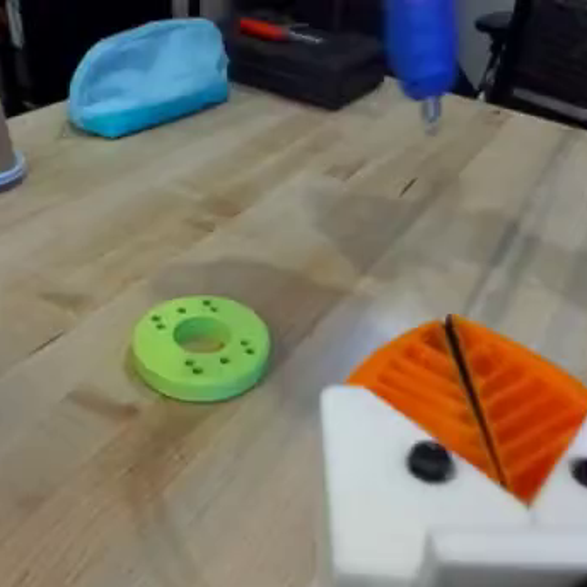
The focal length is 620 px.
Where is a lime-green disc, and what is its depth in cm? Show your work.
Position in the image: (202, 333)
Opposite edges: (132, 348), (268, 348)
Apparent size = 268 - 132 = 136 px
Real size ~ 8.6 cm
Depth = focal length * real size / apparent size = 620 * 8.6 / 136 = 39.2 cm
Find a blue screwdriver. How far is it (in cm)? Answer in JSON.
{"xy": [422, 40], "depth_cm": 36.6}
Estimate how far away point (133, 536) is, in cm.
30.9
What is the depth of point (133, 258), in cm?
49.9
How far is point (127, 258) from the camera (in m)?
0.498
